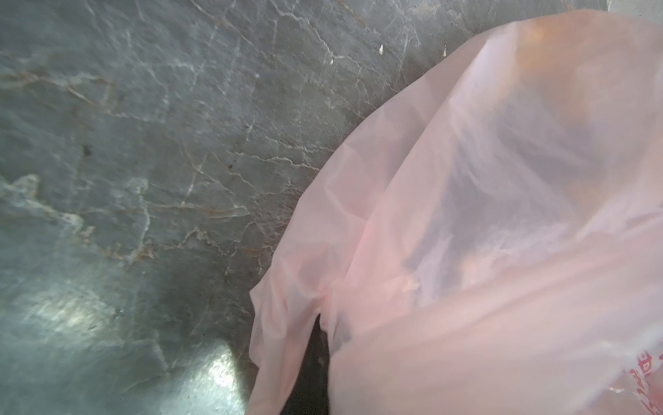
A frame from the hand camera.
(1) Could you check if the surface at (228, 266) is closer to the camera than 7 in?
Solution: Yes
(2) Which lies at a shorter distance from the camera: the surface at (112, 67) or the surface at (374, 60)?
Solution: The surface at (112, 67)
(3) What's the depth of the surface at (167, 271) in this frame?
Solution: 3 in
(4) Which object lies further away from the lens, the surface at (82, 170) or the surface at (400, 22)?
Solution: The surface at (400, 22)
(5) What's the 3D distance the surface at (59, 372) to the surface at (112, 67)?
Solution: 4 in
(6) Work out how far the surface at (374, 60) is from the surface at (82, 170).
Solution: 5 in
